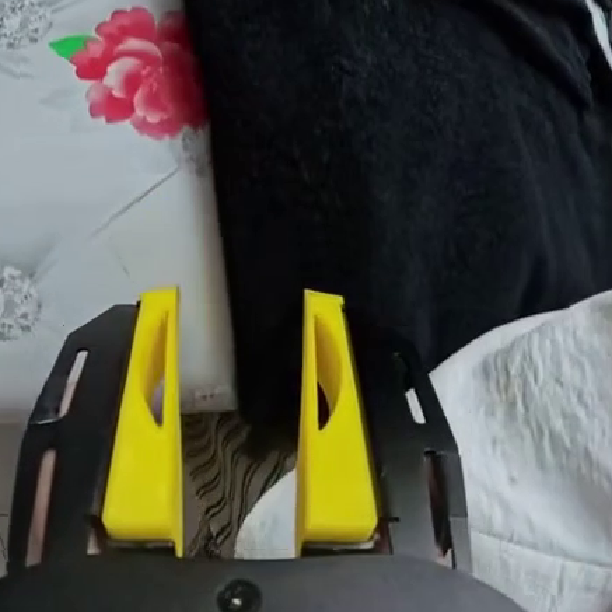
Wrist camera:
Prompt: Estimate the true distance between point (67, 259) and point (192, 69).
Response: approximately 12.3 cm

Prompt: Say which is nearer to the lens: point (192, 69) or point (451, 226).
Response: point (192, 69)

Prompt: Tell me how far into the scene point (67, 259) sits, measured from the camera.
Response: approximately 16.1 cm

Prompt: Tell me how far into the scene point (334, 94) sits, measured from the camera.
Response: approximately 18.1 cm

